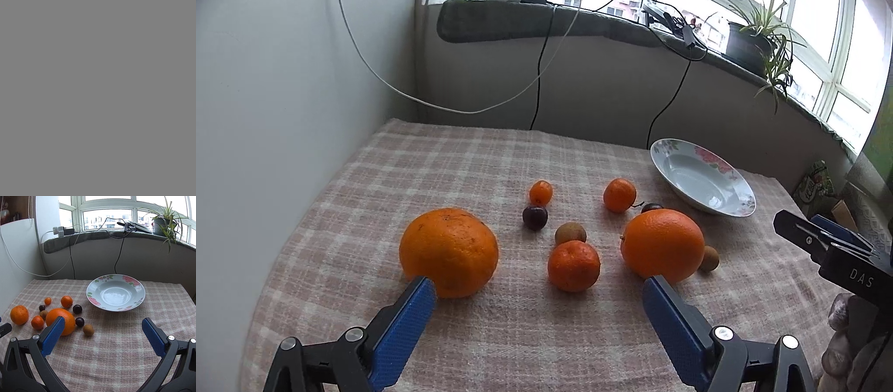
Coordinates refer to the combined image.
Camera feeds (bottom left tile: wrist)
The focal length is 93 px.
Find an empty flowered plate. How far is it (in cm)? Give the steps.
Pixel: (141, 292)
Endpoints: (86, 291), (145, 294)
Apparent span = sqrt((145 - 86)^2 + (294 - 291)^2) = 59 px
Real span: about 17.7 cm
Distance = focal length * real span / apparent span = 93 * 17.7 / 59 = 27.9 cm
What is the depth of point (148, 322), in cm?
8.9
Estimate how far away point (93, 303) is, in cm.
23.9
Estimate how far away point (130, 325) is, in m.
0.212
